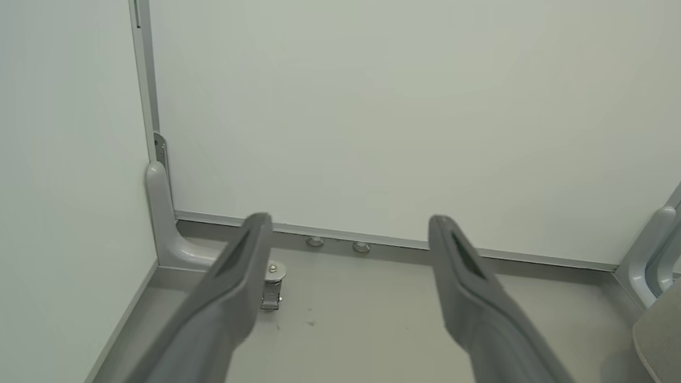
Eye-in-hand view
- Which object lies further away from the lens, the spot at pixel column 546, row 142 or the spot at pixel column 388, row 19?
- The spot at pixel column 546, row 142, it's more distant.
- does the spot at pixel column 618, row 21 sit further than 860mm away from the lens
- no
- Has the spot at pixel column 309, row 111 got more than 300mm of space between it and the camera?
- yes
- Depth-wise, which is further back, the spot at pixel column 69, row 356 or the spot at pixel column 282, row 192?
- Farther: the spot at pixel column 282, row 192
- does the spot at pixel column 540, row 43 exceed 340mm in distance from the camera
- yes
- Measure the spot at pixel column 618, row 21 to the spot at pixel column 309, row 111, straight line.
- They're about 485mm apart.
